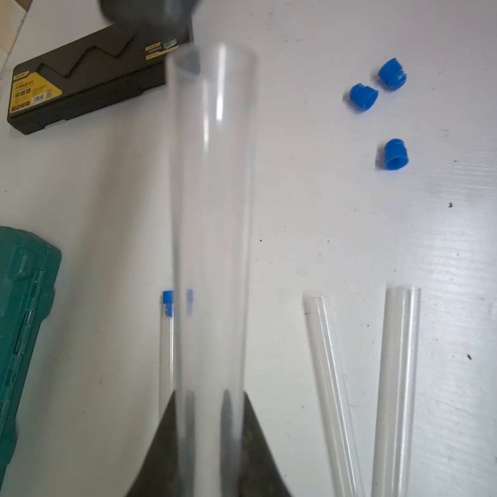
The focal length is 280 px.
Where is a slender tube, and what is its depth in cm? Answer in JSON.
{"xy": [402, 297], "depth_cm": 20.4}
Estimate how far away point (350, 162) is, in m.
0.24
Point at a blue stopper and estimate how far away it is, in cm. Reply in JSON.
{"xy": [391, 73], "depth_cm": 24.0}
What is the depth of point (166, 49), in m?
0.30
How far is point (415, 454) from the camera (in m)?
0.18
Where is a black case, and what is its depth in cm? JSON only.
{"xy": [104, 68], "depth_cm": 31.9}
